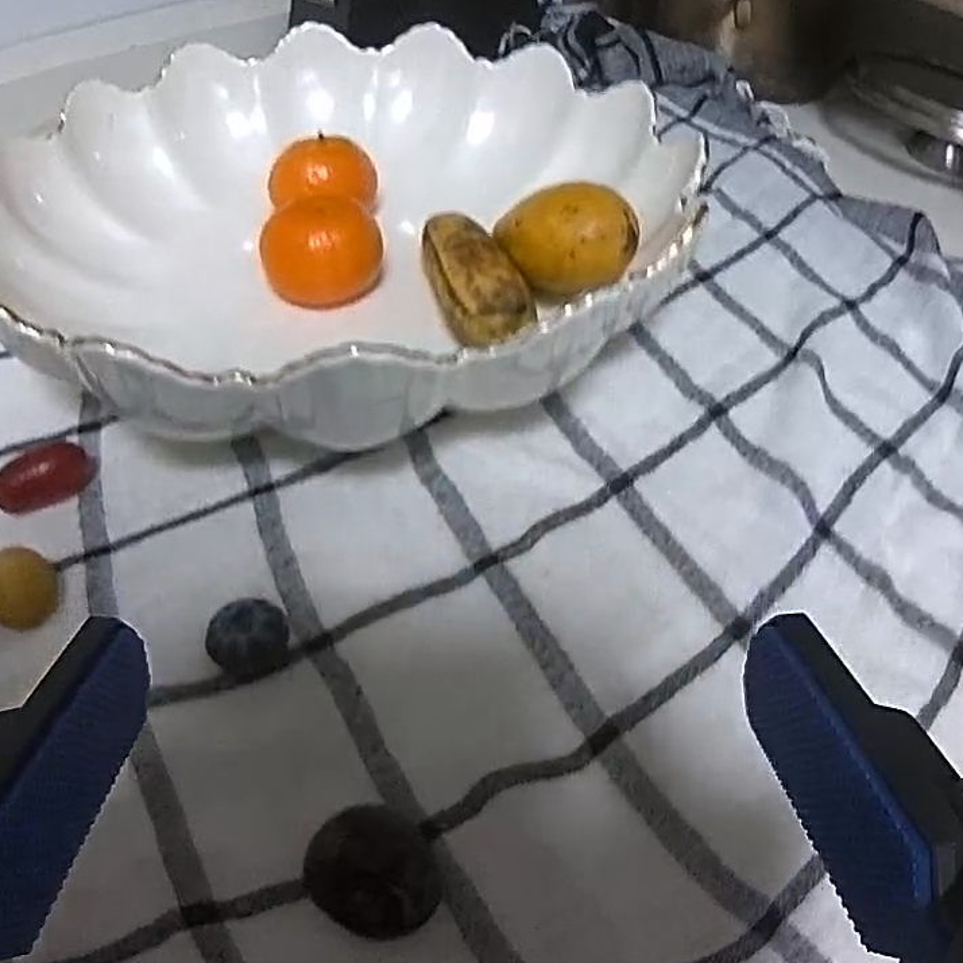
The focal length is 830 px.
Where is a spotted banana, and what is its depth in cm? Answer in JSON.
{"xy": [478, 281], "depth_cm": 28.4}
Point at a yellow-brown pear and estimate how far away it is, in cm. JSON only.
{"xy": [565, 236], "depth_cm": 27.8}
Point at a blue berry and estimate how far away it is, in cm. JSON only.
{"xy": [246, 631], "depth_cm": 19.8}
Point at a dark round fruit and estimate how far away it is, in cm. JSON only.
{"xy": [370, 870], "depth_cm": 14.5}
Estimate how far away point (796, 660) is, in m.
0.092
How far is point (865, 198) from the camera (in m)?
0.397
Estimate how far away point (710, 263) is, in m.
0.361
